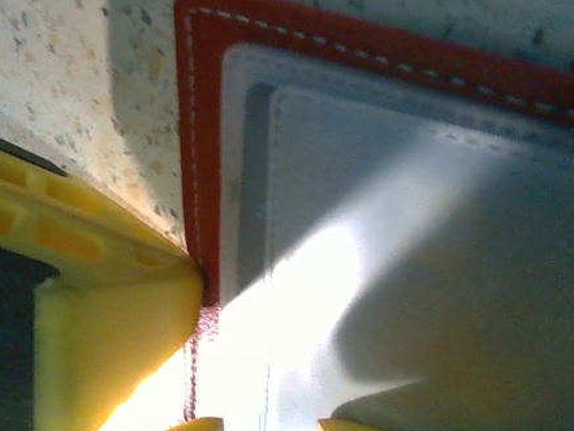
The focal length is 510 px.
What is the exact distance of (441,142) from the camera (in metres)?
0.057

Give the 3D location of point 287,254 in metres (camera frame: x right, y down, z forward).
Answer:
(0.000, 0.006, 0.078)

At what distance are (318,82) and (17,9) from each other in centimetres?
7.5

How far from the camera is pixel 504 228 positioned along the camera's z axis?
0.186 feet

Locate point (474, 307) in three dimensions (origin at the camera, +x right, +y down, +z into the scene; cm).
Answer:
(2.3, 1.1, 6.2)

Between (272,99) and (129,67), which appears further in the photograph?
(129,67)

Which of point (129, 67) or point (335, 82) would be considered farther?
point (129, 67)

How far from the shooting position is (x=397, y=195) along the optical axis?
0.205ft

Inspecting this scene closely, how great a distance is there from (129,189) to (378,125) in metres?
0.064

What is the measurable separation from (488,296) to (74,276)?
2.10 inches

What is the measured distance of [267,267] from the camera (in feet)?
0.269

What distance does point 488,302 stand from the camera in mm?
61

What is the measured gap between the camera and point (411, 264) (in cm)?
6.5

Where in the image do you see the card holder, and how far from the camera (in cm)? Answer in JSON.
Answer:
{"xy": [188, 132], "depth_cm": 8.4}

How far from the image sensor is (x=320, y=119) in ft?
0.212

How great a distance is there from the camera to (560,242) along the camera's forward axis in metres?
0.054

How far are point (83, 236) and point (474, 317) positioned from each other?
60 millimetres

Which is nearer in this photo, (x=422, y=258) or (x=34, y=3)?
(x=422, y=258)
